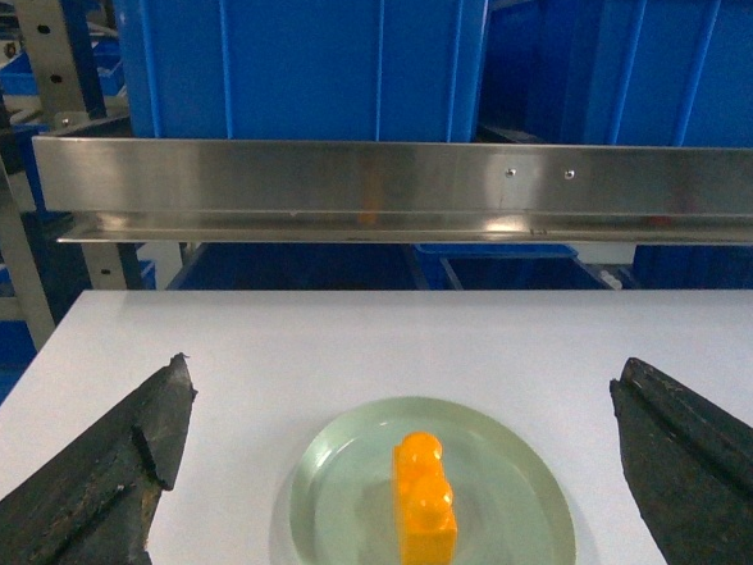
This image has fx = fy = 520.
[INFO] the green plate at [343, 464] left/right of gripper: Left.
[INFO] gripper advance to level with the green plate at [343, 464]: 17.5 cm.
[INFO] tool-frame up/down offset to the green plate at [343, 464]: 24.4 cm down.
